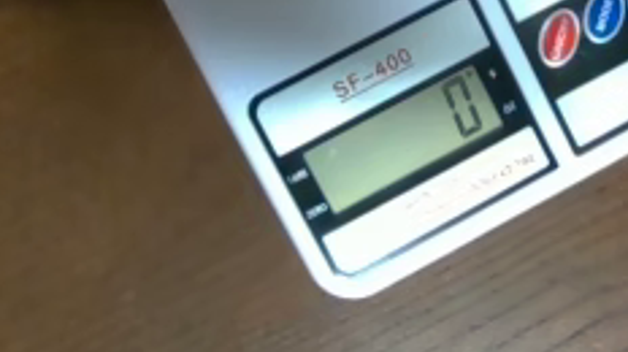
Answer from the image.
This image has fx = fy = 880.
### If this photo were flipped left to right, which half would the part of the white scale at 464,23 appear in, right or left?
Left.

### To grab the display, should the gripper move toward the left or right side of the image?
Right.

